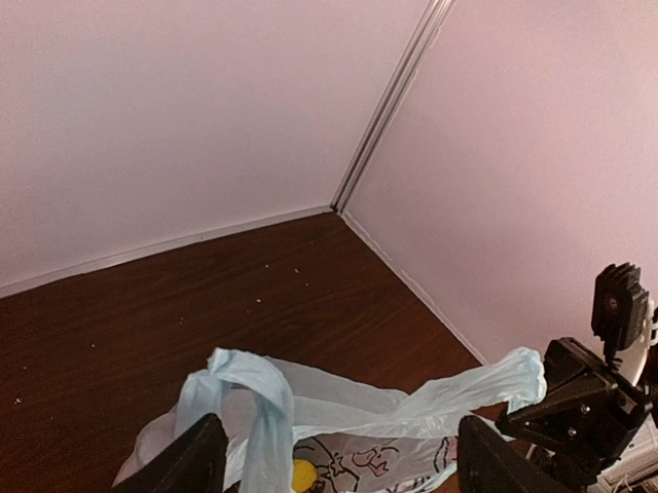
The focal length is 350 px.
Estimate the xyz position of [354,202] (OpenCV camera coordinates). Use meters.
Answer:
(0.042, -0.139, 0.882)

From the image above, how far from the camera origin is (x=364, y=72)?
2.067 ft

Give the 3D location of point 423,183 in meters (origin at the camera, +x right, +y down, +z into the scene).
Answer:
(0.188, -0.163, 0.737)

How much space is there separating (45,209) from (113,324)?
0.197m

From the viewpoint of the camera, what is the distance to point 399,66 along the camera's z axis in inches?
26.47

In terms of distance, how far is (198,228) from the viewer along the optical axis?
627 mm

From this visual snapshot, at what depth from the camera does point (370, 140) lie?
2.569 ft

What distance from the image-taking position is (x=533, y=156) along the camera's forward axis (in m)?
0.560

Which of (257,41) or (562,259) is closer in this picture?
(257,41)

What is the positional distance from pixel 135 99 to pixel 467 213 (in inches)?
24.93

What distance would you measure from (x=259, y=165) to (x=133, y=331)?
1.216 ft

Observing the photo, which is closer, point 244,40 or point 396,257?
point 244,40

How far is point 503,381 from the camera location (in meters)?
0.156

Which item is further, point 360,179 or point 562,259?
point 360,179

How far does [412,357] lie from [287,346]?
0.777 ft

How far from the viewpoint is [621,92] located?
41.2 cm

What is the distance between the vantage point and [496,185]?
0.626m

